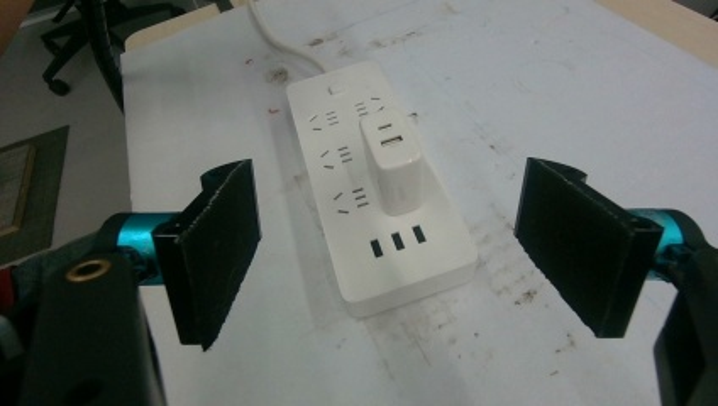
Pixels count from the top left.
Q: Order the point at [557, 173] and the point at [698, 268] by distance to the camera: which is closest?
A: The point at [698, 268] is the nearer one.
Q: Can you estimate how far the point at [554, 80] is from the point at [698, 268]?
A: approx 12.2 inches
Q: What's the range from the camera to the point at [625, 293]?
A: Around 3.0 inches.
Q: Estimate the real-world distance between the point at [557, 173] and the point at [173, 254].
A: Best guess: 3.6 inches.
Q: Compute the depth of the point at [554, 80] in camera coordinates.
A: Estimated at 13.0 inches.
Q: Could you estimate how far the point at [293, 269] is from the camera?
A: It's 10.3 inches away.
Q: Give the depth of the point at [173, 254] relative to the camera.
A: Looks like 2.9 inches.
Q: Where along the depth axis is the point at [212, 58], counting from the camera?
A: Depth: 16.9 inches.
